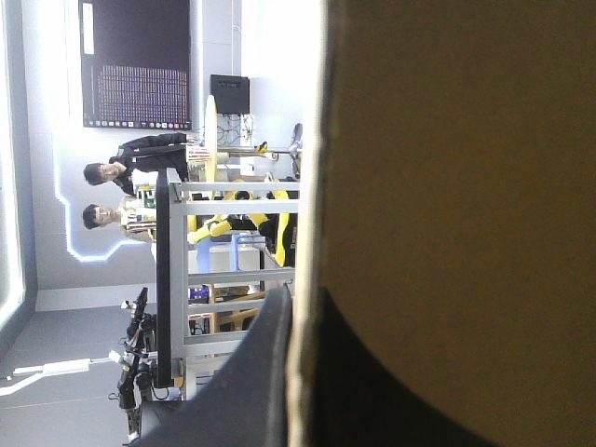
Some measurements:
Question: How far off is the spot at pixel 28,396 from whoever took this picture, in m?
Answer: 4.65 metres

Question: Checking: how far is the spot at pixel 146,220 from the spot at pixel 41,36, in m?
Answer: 4.14 metres

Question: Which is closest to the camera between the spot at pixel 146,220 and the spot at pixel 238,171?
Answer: The spot at pixel 146,220

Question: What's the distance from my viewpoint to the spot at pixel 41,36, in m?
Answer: 5.63 metres

